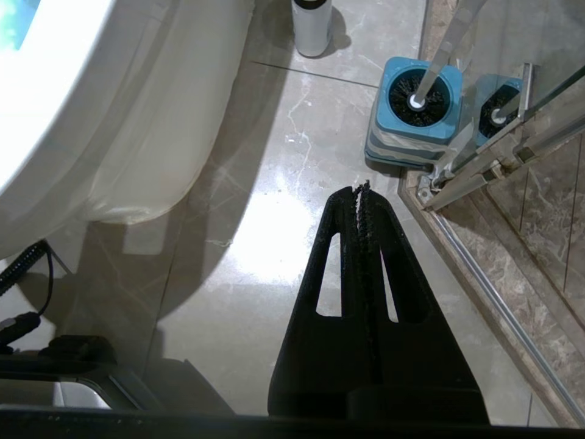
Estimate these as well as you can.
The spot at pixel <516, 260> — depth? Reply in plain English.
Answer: In this image, the depth of the spot at pixel <516, 260> is roughly 59.1cm.
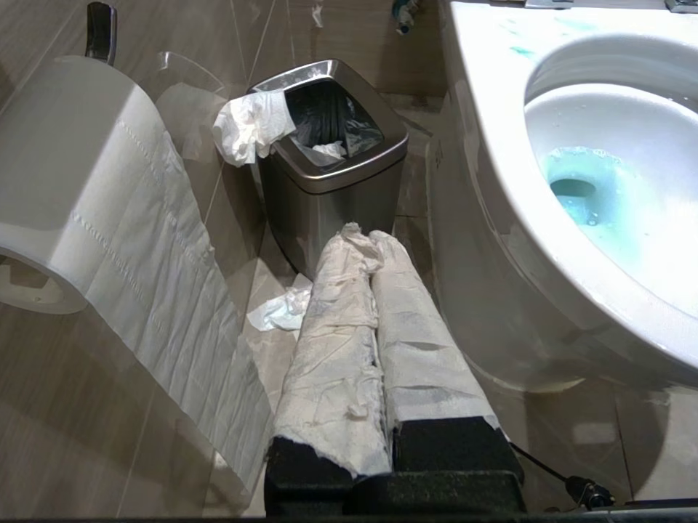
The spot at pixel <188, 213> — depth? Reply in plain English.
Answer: In this image, the depth of the spot at pixel <188, 213> is roughly 29.4cm.
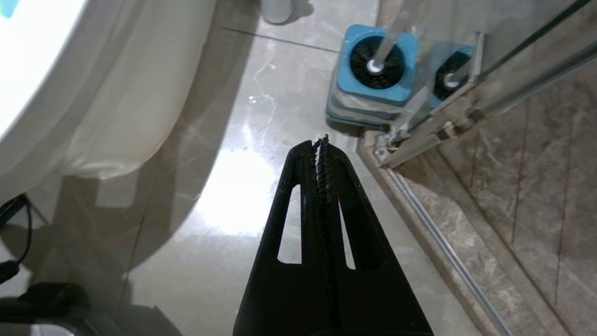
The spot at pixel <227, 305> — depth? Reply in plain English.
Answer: In this image, the depth of the spot at pixel <227, 305> is roughly 61.4cm.
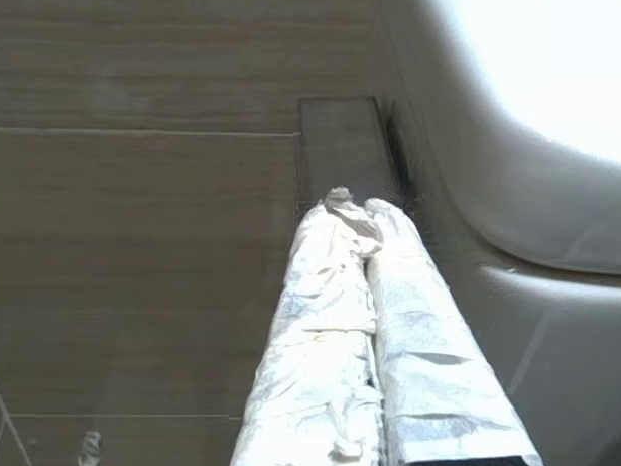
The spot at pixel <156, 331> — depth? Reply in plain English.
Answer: In this image, the depth of the spot at pixel <156, 331> is roughly 55.6cm.
